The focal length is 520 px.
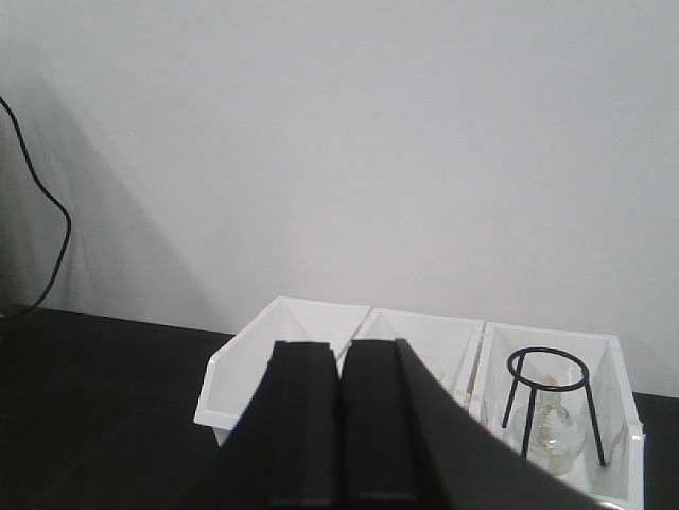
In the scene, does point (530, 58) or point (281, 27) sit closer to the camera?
point (530, 58)

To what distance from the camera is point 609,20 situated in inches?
23.48

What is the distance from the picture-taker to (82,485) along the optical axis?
619mm

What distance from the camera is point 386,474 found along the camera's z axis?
0.077 meters

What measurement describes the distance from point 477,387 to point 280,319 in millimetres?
331

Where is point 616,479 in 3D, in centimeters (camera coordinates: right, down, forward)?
(26.6, 23.1, 50.6)

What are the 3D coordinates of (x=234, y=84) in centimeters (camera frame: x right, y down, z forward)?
(-15.7, -23.2, 78.7)

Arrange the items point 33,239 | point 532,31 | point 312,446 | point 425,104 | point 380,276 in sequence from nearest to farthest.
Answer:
point 312,446 < point 532,31 < point 425,104 < point 380,276 < point 33,239

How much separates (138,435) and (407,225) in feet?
1.521

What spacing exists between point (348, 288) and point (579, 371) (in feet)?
1.192

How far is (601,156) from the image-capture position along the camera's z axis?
25.28 inches

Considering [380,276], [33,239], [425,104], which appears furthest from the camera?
[33,239]

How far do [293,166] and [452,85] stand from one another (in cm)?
26.2

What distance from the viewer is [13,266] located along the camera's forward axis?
42.83 inches

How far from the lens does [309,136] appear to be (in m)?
0.771

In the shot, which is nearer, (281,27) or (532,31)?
(532,31)

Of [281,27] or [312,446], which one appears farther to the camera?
[281,27]

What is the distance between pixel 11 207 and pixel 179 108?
1.520 feet

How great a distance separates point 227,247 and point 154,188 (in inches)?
6.46

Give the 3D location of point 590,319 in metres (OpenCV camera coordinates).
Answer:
(0.336, 0.107, 0.706)

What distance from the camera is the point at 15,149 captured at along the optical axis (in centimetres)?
98.4

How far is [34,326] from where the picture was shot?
1.025 metres

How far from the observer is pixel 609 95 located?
24.39 inches
